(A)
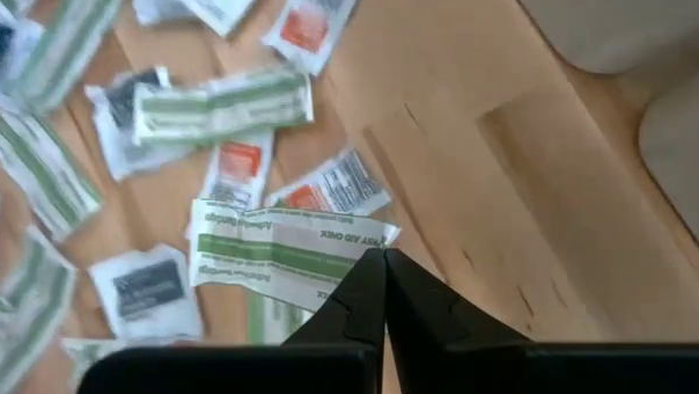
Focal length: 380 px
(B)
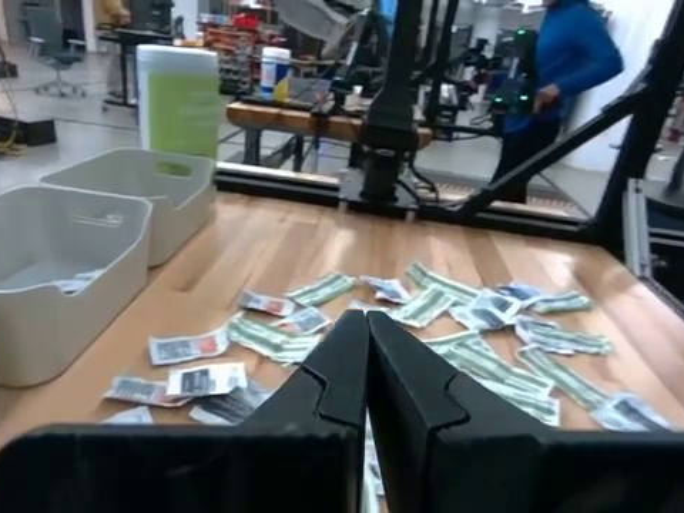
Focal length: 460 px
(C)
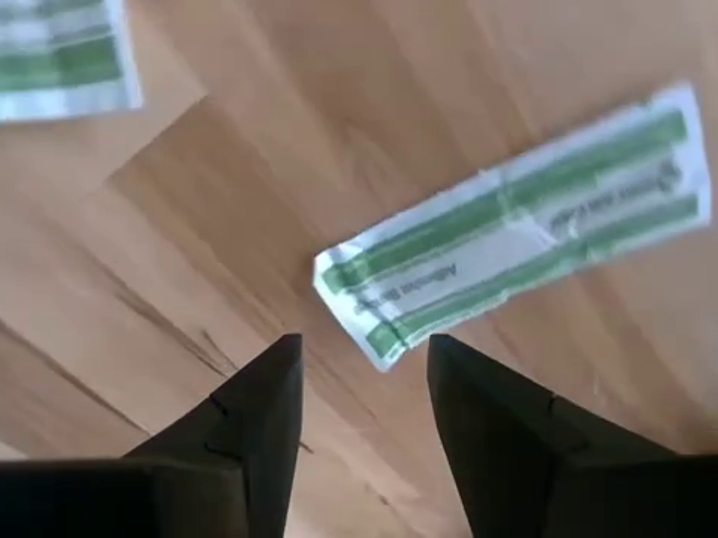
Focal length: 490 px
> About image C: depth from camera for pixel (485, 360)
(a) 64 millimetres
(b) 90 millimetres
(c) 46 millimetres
b
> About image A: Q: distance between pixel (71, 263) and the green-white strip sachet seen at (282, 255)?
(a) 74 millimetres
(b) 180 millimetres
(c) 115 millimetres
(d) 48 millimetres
c
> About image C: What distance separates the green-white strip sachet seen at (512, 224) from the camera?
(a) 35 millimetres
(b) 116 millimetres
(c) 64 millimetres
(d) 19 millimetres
b
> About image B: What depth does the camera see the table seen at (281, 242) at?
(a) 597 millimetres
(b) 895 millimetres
a
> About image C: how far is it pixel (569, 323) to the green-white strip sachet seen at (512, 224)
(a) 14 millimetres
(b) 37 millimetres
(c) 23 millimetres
b
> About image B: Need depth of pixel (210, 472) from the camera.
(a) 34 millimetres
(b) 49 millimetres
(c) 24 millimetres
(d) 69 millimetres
a
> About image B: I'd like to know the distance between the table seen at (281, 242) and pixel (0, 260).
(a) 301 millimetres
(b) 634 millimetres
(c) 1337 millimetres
a
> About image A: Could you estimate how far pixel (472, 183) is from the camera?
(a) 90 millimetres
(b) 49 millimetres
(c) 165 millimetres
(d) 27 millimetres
c
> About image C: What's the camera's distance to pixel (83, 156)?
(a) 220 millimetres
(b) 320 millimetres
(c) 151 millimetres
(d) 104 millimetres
d
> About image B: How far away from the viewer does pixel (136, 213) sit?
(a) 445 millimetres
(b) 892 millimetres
a
